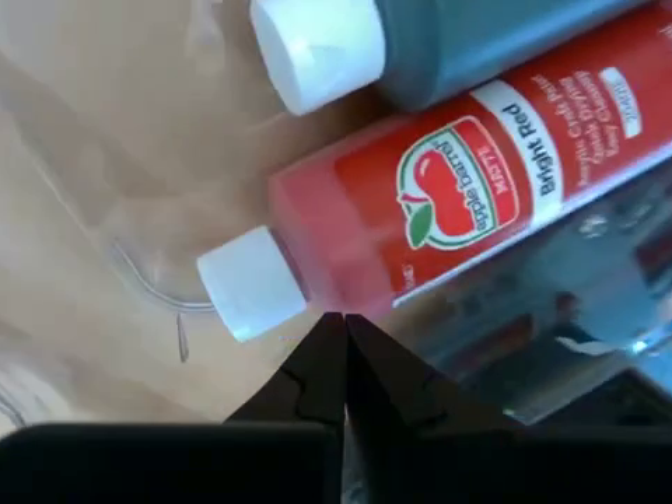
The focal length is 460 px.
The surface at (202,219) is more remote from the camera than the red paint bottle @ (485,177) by 2.9 cm.
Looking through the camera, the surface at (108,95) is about 11.9 cm away.
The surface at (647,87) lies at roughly 12.4 cm from the camera.
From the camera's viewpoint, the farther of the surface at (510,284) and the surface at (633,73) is the surface at (510,284).
